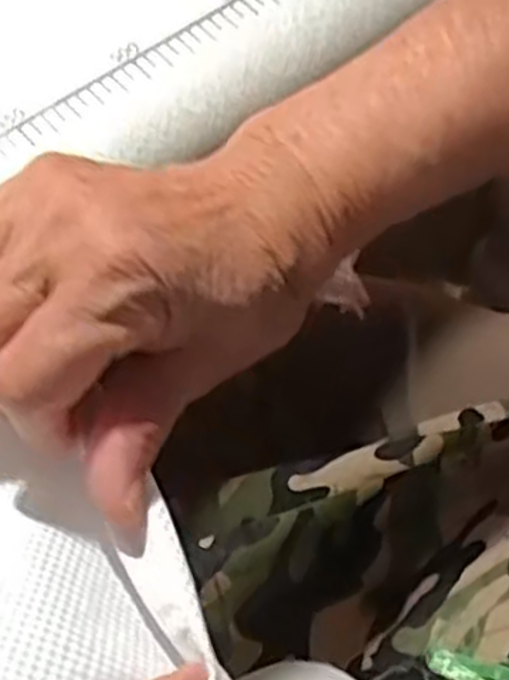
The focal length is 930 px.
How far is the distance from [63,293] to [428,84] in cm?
13.0

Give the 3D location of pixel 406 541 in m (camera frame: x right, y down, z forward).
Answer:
(0.069, 0.093, 0.417)

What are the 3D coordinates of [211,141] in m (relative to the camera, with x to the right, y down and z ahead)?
(-0.016, -0.070, 0.352)

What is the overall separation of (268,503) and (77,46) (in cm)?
22.7

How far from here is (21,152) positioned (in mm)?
331

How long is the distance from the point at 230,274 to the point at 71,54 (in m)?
0.138

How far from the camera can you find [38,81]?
345mm

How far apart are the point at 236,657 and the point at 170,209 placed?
0.831ft

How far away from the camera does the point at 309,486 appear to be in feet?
1.509

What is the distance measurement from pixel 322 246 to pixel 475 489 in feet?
0.607

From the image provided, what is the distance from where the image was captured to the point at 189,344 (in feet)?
0.839

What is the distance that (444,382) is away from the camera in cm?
53.6

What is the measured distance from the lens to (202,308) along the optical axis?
25.2 centimetres

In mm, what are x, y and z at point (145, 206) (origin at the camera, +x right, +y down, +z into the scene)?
(-29, -34, 253)

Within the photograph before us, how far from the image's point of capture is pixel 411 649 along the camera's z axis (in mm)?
331

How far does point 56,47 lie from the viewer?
353 millimetres

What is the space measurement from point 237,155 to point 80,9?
11.5cm

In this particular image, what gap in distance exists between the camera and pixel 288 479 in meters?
0.464
